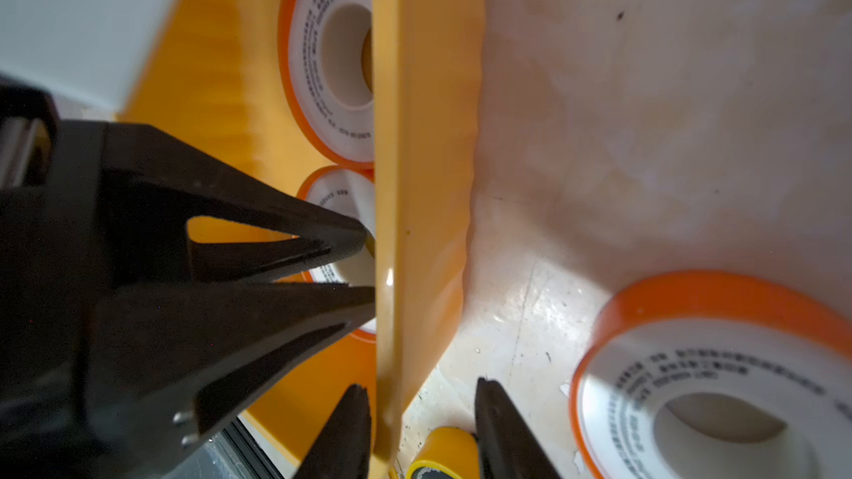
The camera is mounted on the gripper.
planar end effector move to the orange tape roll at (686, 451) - 7.4 cm to the right, 1.2 cm down
